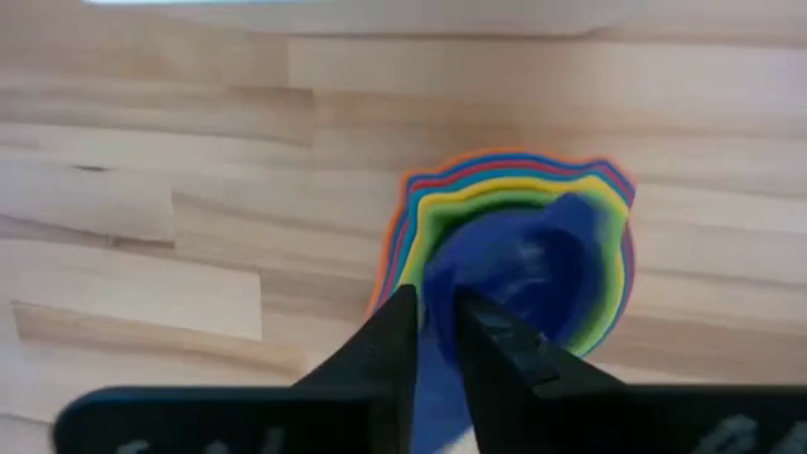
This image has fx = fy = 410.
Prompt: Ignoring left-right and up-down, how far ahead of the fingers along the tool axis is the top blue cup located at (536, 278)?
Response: 0.9 cm in the pointing direction.

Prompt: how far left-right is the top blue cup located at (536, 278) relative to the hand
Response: Roughly 2.8 cm to the right for the top blue cup located at (536, 278).

